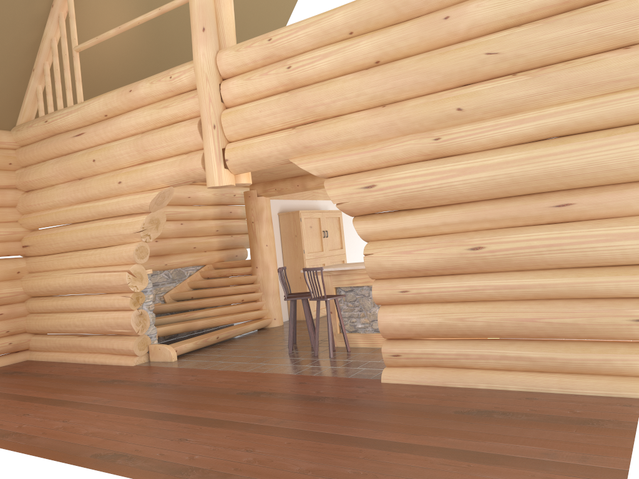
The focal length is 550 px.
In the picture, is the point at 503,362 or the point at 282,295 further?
the point at 282,295

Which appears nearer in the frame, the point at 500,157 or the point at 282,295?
the point at 500,157

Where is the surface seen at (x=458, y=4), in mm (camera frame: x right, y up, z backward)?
(1481, 2506, -5903)

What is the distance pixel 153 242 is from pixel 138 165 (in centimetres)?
252

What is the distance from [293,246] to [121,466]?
7.89 meters

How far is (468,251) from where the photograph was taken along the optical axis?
5797mm

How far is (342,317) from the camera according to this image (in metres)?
8.73

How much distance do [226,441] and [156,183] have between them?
4.73 metres

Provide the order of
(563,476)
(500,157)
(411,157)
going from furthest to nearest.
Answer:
(411,157) → (500,157) → (563,476)

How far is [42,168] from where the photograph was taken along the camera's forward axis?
10031 mm

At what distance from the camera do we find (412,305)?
6278mm

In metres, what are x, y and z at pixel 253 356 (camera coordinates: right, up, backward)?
(-1.03, -1.83, -8.67)

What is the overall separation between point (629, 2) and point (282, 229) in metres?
8.43

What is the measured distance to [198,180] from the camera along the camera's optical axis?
8.12 m

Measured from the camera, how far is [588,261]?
5237 mm

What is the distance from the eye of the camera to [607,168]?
506 cm

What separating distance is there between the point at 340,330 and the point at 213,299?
135 inches

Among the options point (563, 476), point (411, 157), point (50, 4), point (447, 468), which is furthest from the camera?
point (50, 4)

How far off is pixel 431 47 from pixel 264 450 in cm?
450

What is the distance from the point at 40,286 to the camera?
33.2 feet

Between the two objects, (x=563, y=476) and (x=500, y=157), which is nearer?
(x=563, y=476)

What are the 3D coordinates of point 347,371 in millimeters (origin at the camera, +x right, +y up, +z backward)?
(363, -1686, -7070)

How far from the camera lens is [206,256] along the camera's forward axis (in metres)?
12.1
